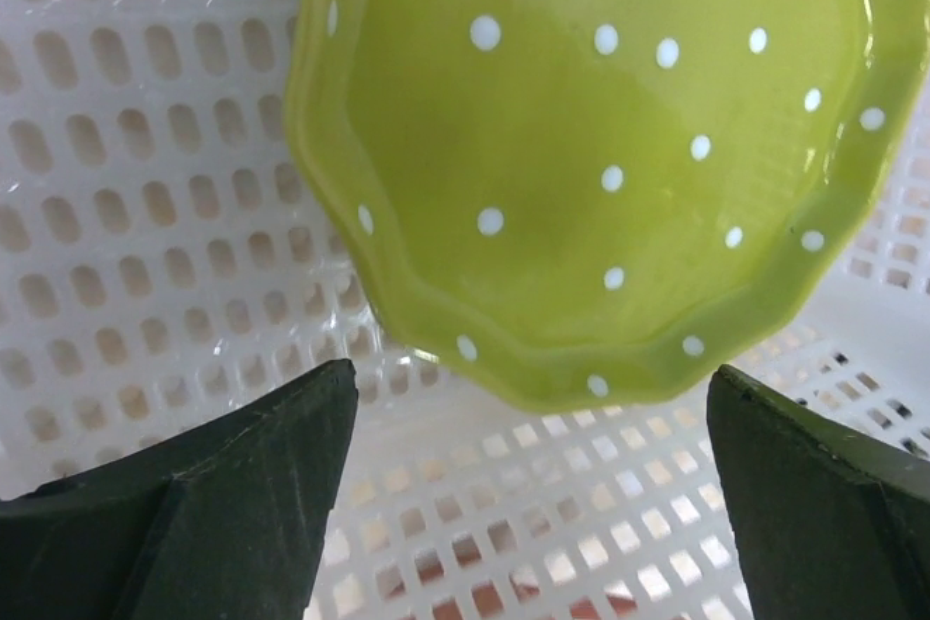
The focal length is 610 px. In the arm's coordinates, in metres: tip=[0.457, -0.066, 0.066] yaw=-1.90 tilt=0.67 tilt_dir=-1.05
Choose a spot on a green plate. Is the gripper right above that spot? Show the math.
Green plate: at (596, 137)
Spot straight below the gripper: (485, 343)
Gap right in the image ~ 0.036 m
Gap up in the image ~ 0.053 m
Image right, in the arm's axes = (cos(yaw), sin(yaw)) = (cos(-1.90), sin(-1.90)) = (-0.323, -0.946)
Image up, in the arm's axes = (-sin(yaw), cos(yaw)) = (0.946, -0.323)
Move = gap right * image right + gap up * image up = 0.036 * (-0.323, -0.946) + 0.053 * (0.946, -0.323) = (0.039, -0.051) m
Goal = tip + move = (0.457, -0.066) + (0.039, -0.051) = (0.496, -0.117) m
Distance to move = sqrt(0.039**2 + (-0.051)**2) = 0.064 m
Lined up (within 0.02 m)? 0.064 >= 0.02, so no
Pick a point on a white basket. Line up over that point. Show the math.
White basket: at (141, 288)
Spot straight below the gripper: (485, 343)
Gap right in the image ~ -0.080 m
Gap up in the image ~ 0.022 m
Image right, in the arm's axes = (cos(yaw), sin(yaw)) = (cos(-1.90), sin(-1.90)) = (-0.323, -0.946)
Image up, in the arm's axes = (-sin(yaw), cos(yaw)) = (0.946, -0.323)
Move = gap right * image right + gap up * image up = -0.080 * (-0.323, -0.946) + 0.022 * (0.946, -0.323) = (0.047, 0.069) m
Goal = tip + move = (0.457, -0.066) + (0.047, 0.069) = (0.504, 0.003) m
Distance to move = sqrt(0.047**2 + 0.069**2) = 0.083 m
Lined up already (within 0.02 m)? 0.083 >= 0.02, so no
